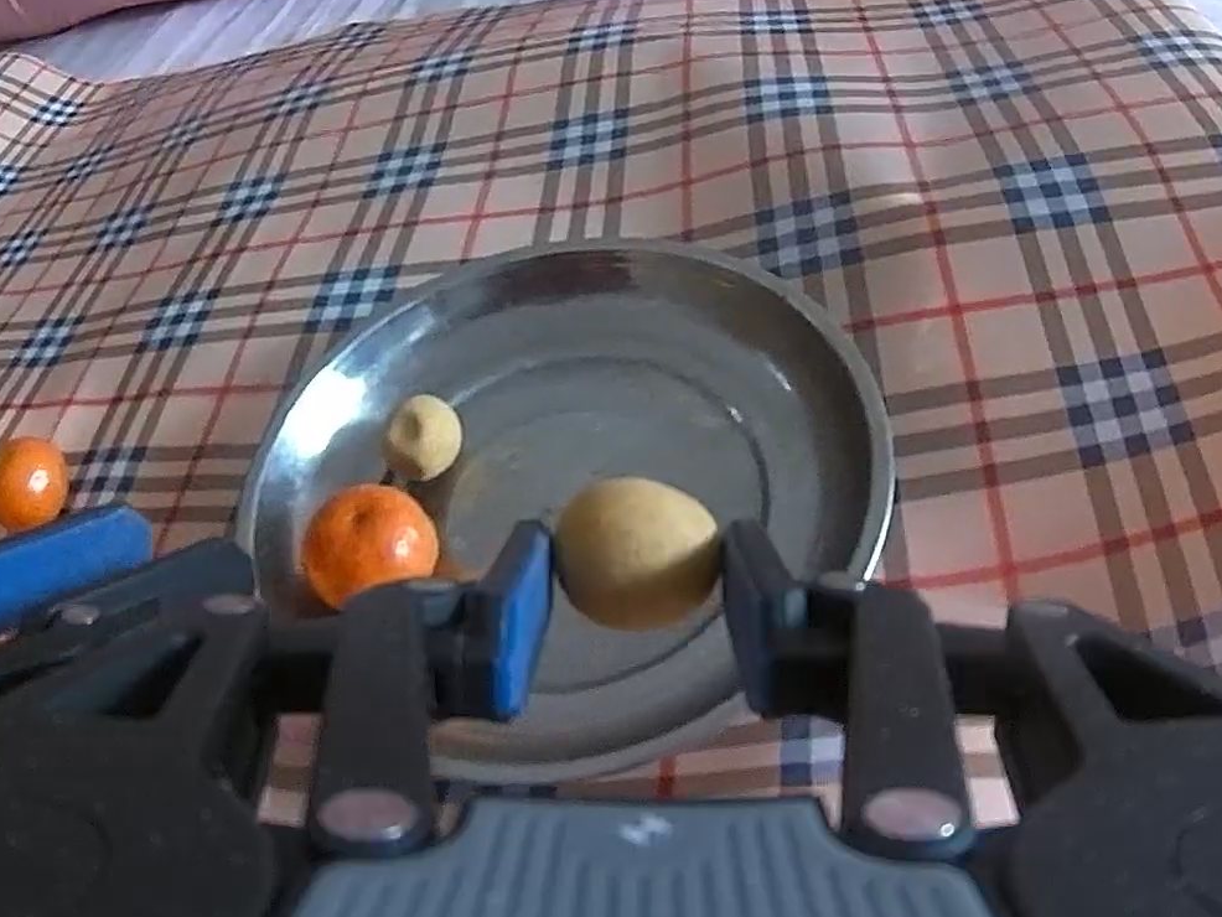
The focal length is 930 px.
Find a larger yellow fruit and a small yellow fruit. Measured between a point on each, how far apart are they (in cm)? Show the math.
Larger yellow fruit: pixel (637, 553), depth ≈ 13.3 cm
Small yellow fruit: pixel (423, 435), depth ≈ 30.6 cm
Gap in the image plane ≈ 7.4 cm
Depth gap = 30.6 − 13.3 = 17.3 cm
Distance = √(gap in the image plane² + depth gap²) = √(7.4² + 17.3²) = 18.8 cm
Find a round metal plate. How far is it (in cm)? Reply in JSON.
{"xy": [811, 377], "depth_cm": 30.7}
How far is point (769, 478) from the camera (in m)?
0.30
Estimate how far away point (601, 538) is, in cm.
13.5
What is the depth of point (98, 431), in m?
0.36
